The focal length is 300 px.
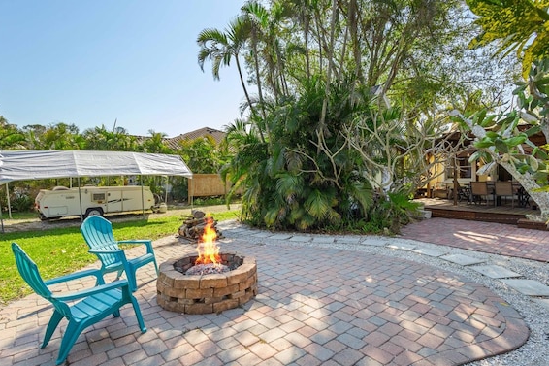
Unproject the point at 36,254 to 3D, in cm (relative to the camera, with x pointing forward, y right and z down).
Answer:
(655, -515, 155)

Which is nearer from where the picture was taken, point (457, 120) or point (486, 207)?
point (457, 120)

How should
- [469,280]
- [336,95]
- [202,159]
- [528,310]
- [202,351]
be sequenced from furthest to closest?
[202,159] > [336,95] > [469,280] > [528,310] > [202,351]

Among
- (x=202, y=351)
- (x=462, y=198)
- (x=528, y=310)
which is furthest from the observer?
(x=462, y=198)

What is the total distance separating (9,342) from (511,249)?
27.8 feet

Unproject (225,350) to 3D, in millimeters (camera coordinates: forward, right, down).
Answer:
(2830, -464, 1594)

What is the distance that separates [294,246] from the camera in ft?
22.9

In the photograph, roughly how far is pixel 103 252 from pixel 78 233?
6.55 m

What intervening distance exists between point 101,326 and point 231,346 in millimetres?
1593

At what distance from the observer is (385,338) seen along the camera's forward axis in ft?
9.83

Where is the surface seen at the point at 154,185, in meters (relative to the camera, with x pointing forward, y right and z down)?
(17.01, -6.79, 0.16)

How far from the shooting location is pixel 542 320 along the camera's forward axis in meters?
3.32

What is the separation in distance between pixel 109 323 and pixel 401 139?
27.1ft

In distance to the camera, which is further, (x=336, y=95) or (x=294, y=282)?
(x=336, y=95)

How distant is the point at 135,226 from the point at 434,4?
37.5 ft

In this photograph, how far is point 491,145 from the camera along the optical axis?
4386 millimetres

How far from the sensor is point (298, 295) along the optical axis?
13.5 ft

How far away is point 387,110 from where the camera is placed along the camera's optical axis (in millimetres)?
8460

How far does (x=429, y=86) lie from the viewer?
38.6 ft

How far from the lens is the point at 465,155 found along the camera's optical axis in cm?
1496

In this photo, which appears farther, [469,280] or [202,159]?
[202,159]

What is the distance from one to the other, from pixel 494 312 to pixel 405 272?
5.03 ft

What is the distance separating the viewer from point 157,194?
55.1ft
